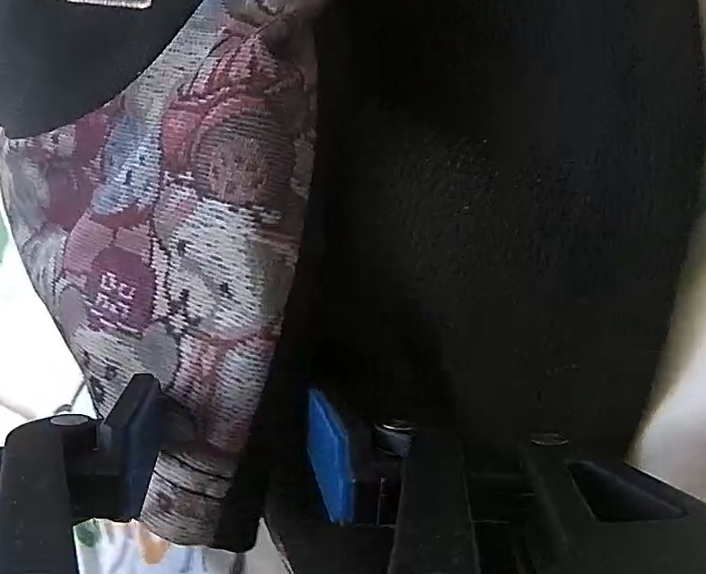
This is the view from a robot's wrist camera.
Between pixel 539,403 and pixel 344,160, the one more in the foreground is pixel 539,403.
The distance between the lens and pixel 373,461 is 0.097 m.
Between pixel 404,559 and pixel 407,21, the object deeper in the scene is pixel 407,21.
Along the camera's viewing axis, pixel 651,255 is 0.137 m out.
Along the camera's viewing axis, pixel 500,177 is 0.156 m out.
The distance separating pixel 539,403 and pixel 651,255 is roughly 0.041 m.
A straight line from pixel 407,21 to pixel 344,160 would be 0.041 m long.
